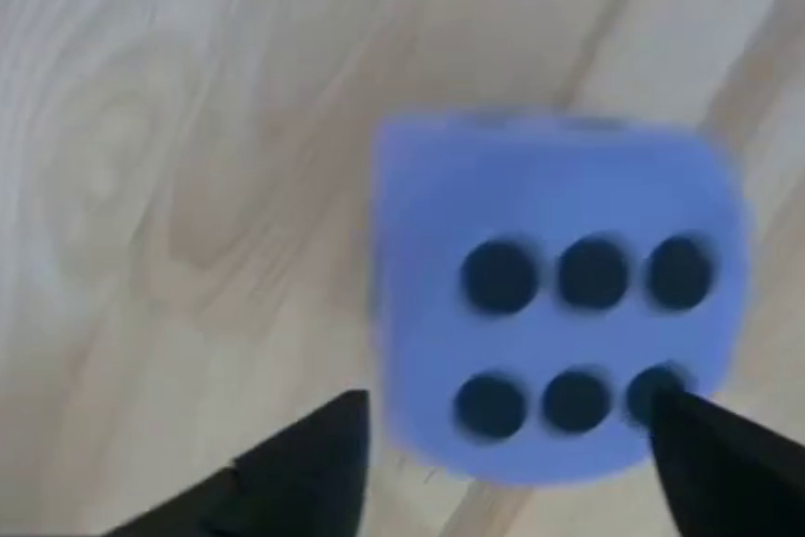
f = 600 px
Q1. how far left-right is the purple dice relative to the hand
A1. 1.1cm right

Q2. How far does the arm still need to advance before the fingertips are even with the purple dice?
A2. 1.2cm

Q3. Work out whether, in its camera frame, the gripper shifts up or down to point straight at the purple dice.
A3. up

